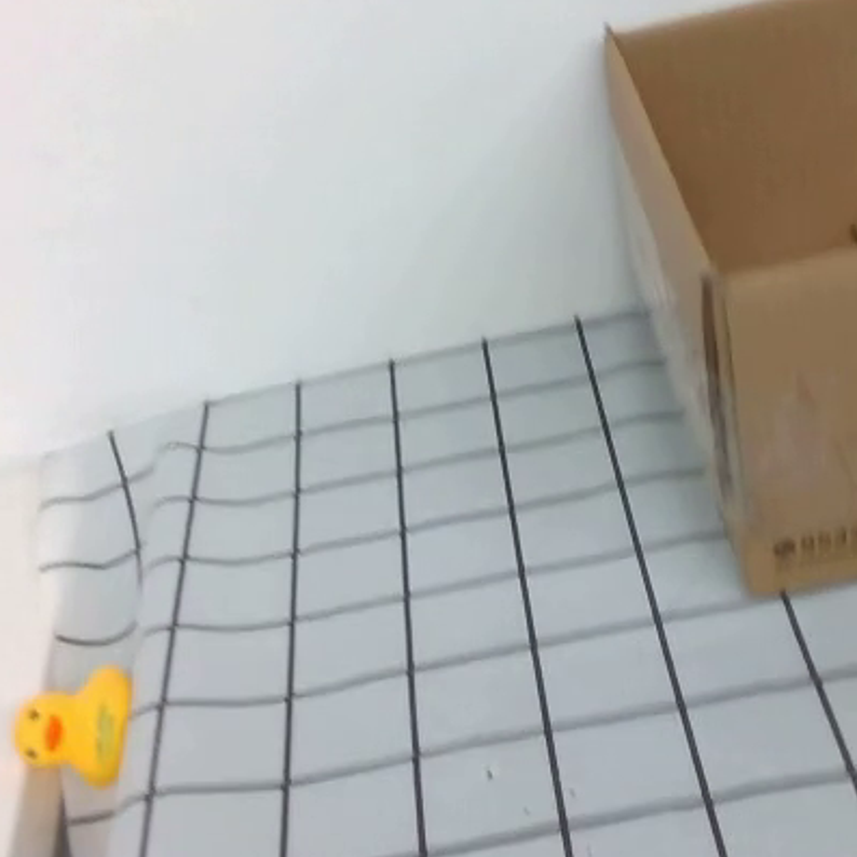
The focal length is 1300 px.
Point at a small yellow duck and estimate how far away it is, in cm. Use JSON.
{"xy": [74, 732], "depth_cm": 52.3}
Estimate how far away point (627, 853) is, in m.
0.431
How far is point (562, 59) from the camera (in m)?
0.589
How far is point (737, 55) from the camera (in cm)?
57.9
